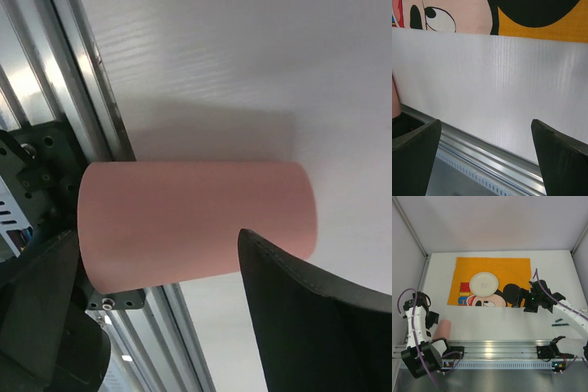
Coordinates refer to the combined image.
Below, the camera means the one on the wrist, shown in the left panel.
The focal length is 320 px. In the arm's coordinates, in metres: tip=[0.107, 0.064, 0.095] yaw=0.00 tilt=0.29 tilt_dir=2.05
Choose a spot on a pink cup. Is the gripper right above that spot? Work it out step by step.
Pink cup: at (192, 220)
Spot straight below the gripper: (160, 220)
Error right in the picture ≈ 0.016 m
Error up in the picture ≈ -0.003 m
Picture right, in the arm's axes = (cos(yaw), sin(yaw)) = (cos(0.00), sin(0.00)) = (1.000, 0.000)
Picture up, in the arm's axes = (-sin(yaw), cos(yaw)) = (0.000, 1.000)
Move = error right × picture right + error up × picture up = 0.016 × (1.000, 0.000) + (-0.003) × (0.000, 1.000) = (0.016, -0.003) m
Goal = tip + move = (0.107, 0.064) + (0.016, -0.003) = (0.123, 0.061) m
Length of the move = √(0.016² + (-0.003)²) = 0.016 m
Lined up (within 0.02 m)? 0.016 < 0.02, so yes
